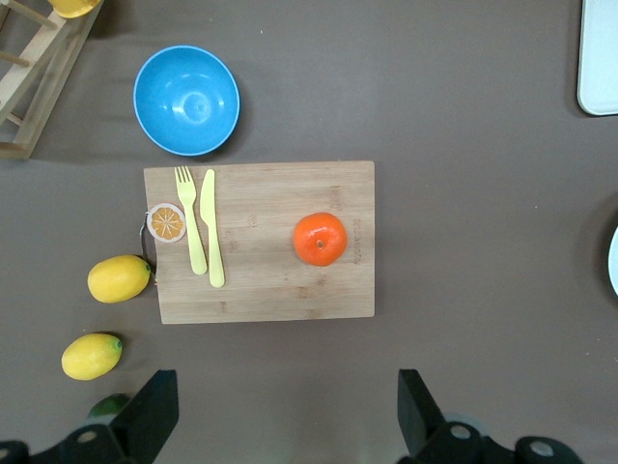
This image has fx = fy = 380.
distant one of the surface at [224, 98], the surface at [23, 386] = surface at [23, 386]
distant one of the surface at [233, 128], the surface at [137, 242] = surface at [137, 242]
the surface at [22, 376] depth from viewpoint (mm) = 593
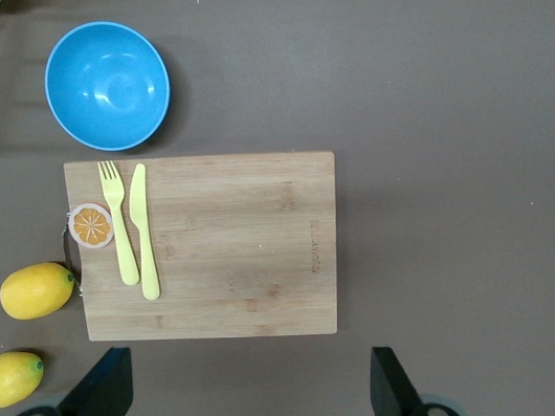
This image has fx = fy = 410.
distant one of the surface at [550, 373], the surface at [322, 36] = surface at [550, 373]
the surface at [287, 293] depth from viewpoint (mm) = 523
